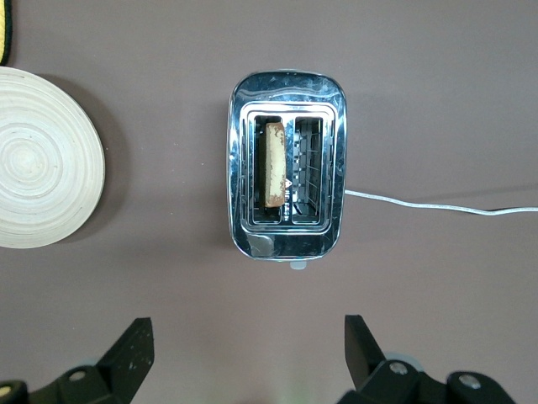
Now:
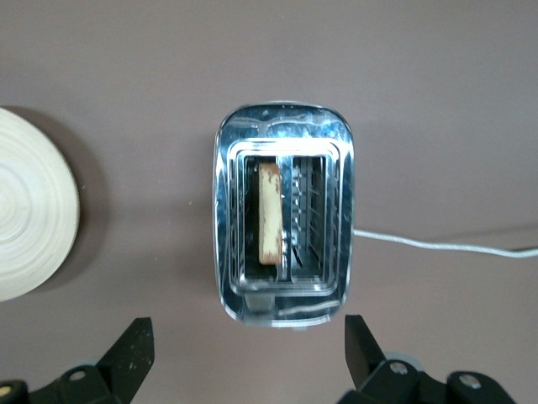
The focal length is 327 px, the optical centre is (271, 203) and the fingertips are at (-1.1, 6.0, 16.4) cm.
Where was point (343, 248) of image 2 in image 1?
[336, 195]
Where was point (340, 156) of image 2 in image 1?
[335, 117]
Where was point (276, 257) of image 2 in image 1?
[281, 199]
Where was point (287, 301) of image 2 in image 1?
[288, 239]
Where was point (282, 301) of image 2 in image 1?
[284, 239]
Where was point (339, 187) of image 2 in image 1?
[333, 144]
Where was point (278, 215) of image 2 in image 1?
[282, 163]
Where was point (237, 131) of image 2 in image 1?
[248, 94]
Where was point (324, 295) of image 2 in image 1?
[320, 234]
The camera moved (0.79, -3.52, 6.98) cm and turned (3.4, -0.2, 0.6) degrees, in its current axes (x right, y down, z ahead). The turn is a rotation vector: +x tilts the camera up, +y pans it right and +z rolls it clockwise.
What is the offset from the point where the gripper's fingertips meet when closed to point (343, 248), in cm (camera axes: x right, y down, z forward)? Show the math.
Same point in image 1: (336, 195)
Lens distortion: small
Without the rotation = (336, 195) rotated by (-3.4, 0.2, -0.6) degrees = (337, 214)
Shift in y = 214 - 248 = -34 px
Pixels from centre = 214 - 203 = 11 px
Depth = (focal length * move down - pixels from centre * move ahead) / shift = (327 * (-3.52) - 11 * 6.98) / (-34) = (-1151.04 - 76.78) / (-34) = -1227.82 / (-34) = 36.1 cm
Right of the camera = (x - centre x) * depth / focal length = (343 - 271) * 36.1 / 327 = 7.9 cm
Down from the camera = (y - centre y) * depth / focal length = (248 - 203) * 36.1 / 327 = 5.0 cm
Offset = (right, down, depth) - fingertips = (7.9, 5.0, 36.1) - (-1.1, 6.0, 16.4) = (9.0, -1.0, 19.7) cm
Is that point where the fingertips would close? no
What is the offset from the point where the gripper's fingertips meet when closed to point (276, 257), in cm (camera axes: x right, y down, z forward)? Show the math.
Same point in image 1: (281, 199)
Lens distortion: small
Without the rotation = (281, 199) rotated by (-3.4, 0.2, -0.6) degrees = (282, 218)
Shift in y = 218 - 257 = -39 px
Pixels from centre = 218 - 203 = 15 px
Depth = (focal length * move down - pixels from centre * move ahead) / shift = (327 * (-3.52) - 15 * 6.98) / (-39) = (-1151.04 - 104.7) / (-39) = -1255.74 / (-39) = 32.2 cm
Right of the camera = (x - centre x) * depth / focal length = (276 - 271) * 32.2 / 327 = 0.5 cm
Down from the camera = (y - centre y) * depth / focal length = (257 - 203) * 32.2 / 327 = 5.3 cm
Offset = (right, down, depth) - fingertips = (0.5, 5.3, 32.2) - (-1.1, 6.0, 16.4) = (1.6, -0.7, 15.8) cm
Is that point where the fingertips would close? no
